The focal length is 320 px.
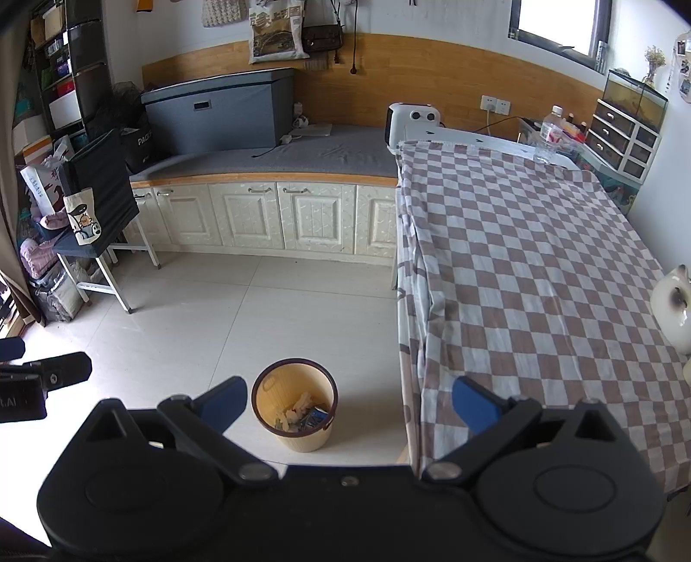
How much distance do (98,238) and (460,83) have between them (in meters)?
1.836

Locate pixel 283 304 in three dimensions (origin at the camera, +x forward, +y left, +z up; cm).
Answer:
(137.8, 30.1, -2.0)

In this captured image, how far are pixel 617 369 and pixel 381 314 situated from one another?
1.036 metres

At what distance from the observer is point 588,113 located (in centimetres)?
122.4

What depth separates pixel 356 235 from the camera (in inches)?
56.38

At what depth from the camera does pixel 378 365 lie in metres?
1.184

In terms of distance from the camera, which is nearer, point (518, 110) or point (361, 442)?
point (361, 442)

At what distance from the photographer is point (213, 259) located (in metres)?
1.583

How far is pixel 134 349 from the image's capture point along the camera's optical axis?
1182 mm

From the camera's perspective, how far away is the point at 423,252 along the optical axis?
0.487m

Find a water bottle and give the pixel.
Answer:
[547,135]

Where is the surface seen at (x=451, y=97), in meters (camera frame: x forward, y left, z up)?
(1.363, -0.511, 1.042)

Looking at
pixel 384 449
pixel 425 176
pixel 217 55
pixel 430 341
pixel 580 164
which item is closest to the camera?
pixel 430 341

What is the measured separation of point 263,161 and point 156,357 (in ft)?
3.110

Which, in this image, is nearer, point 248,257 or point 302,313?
point 302,313

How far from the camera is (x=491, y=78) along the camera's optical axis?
4.079 feet

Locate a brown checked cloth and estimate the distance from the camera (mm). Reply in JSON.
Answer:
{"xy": [531, 277], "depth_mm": 481}

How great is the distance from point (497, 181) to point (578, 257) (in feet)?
0.971

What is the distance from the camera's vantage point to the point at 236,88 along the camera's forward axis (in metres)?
1.107
